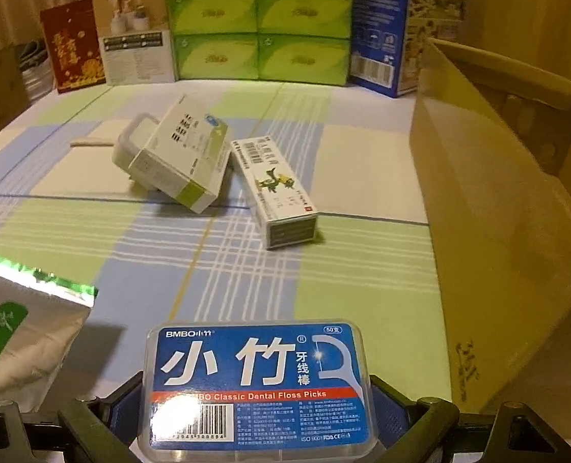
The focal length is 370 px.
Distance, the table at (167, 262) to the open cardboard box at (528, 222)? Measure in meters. 0.229 meters
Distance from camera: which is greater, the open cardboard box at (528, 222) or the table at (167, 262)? the table
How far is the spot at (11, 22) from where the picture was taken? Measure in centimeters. 128.0 centimeters
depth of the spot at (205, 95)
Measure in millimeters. 514 millimeters
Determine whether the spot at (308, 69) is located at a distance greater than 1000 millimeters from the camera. no
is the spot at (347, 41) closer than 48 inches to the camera yes
